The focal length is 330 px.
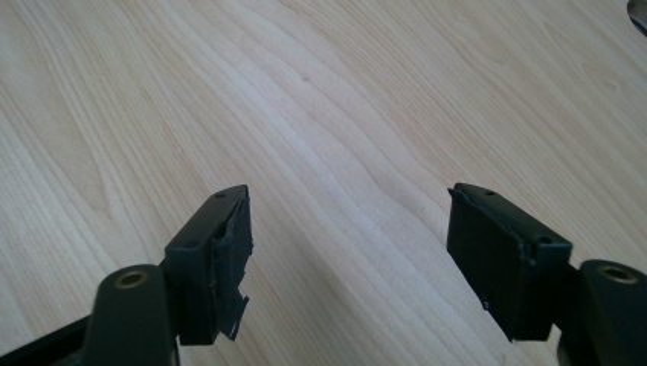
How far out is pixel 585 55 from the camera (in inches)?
9.20

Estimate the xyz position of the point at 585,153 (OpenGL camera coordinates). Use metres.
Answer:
(0.163, 0.019, -0.203)

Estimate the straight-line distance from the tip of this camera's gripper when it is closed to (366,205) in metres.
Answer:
0.051

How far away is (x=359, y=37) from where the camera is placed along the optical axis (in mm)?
195

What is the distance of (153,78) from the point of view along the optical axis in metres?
0.159

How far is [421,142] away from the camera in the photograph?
180 millimetres

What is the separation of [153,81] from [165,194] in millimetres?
58

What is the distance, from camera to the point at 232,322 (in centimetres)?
8.2

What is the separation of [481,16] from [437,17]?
3.6 centimetres

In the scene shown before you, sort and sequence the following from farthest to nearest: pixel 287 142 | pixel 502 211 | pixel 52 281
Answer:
pixel 287 142, pixel 52 281, pixel 502 211

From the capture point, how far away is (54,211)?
132 mm

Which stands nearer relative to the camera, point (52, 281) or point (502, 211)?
point (502, 211)

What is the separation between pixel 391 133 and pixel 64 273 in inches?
6.22

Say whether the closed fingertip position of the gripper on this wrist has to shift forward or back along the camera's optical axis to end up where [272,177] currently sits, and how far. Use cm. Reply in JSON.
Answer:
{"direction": "forward", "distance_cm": 4.3}

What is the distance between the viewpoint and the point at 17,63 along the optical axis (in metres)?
0.148

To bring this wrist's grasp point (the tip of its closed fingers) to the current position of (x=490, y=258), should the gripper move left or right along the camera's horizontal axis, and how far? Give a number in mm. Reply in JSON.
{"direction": "right", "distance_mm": 31}

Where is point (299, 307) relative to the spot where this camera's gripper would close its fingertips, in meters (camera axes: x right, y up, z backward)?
(-0.018, -0.044, -0.028)

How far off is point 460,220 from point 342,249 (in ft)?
0.227

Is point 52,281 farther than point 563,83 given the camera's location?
No

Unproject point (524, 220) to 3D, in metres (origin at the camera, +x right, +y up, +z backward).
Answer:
(0.045, -0.008, -0.074)

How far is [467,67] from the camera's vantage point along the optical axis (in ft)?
0.674

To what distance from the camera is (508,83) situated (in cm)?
20.9

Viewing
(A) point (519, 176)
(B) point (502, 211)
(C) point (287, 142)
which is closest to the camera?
(B) point (502, 211)

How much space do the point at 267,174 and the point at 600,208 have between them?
19.2 centimetres

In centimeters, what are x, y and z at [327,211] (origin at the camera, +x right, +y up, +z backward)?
(0.2, -1.3, -15.6)

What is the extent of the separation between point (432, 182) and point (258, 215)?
9.1 centimetres

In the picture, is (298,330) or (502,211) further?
(298,330)
